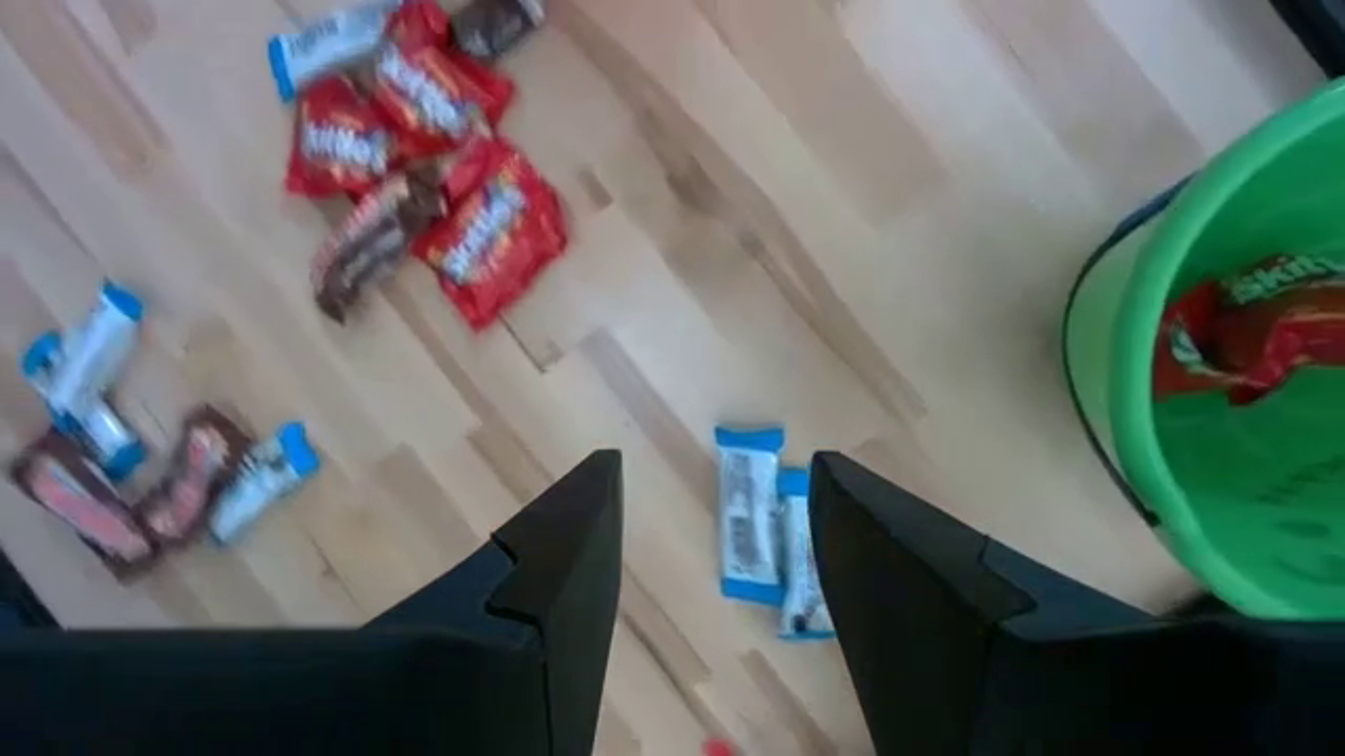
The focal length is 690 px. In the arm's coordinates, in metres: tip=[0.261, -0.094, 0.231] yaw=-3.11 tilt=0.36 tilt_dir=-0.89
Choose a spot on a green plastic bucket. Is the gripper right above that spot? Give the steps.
Green plastic bucket: at (1230, 471)
Going straight down, the gripper lands at: (799, 376)
Gap right in the image ≈ 0.184 m
Gap up in the image ≈ -0.036 m
Image right, in the arm's axes = (cos(yaw), sin(yaw)) = (cos(-3.11), sin(-3.11)) = (-1.000, -0.032)
Image up, in the arm's axes = (-sin(yaw), cos(yaw)) = (0.032, -1.000)
Move = gap right × image right + gap up × image up = 0.184 × (-1.000, -0.032) + (-0.036) × (0.032, -1.000) = (-0.185, 0.030) m
Goal = tip + move = (0.261, -0.094) + (-0.185, 0.030) = (0.076, -0.064) m
Length of the move = √((-0.185)² + 0.030²) = 0.187 m
Lined up (within 0.02 m)? 0.187 ≥ 0.02, so no
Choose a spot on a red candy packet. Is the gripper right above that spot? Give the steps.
Red candy packet: at (488, 248)
Going straight down, the gripper lands at: (799, 376)
Gap right in the image ≈ -0.156 m
Gap up in the image ≈ 0.065 m
Image right, in the arm's axes = (cos(yaw), sin(yaw)) = (cos(-3.11), sin(-3.11)) = (-1.000, -0.032)
Image up, in the arm's axes = (-sin(yaw), cos(yaw)) = (0.032, -1.000)
Move = gap right × image right + gap up × image up = -0.156 × (-1.000, -0.032) + 0.065 × (0.032, -1.000) = (0.158, -0.060) m
Goal = tip + move = (0.261, -0.094) + (0.158, -0.060) = (0.419, -0.154) m
Length of the move = √(0.158² + (-0.060)²) = 0.169 m
Lined up (within 0.02 m)? 0.169 ≥ 0.02, so no
